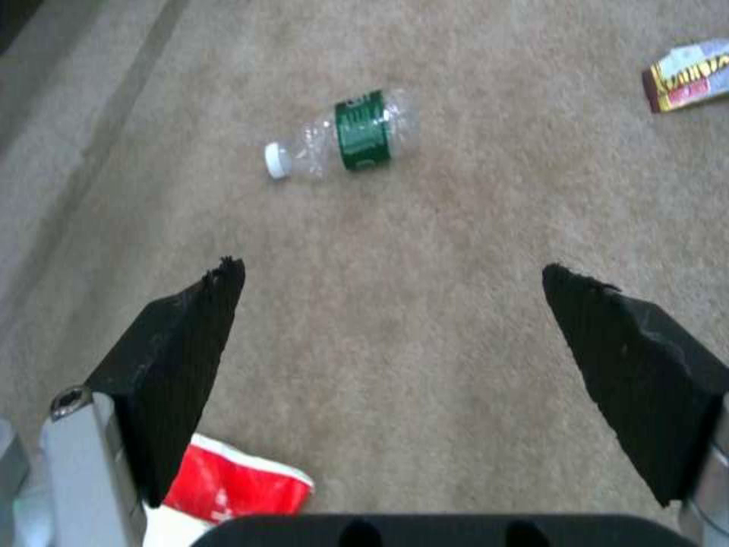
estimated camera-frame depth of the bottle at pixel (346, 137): 16.0 in
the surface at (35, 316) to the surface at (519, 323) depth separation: 3.2 in
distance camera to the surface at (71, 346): 16.1 in
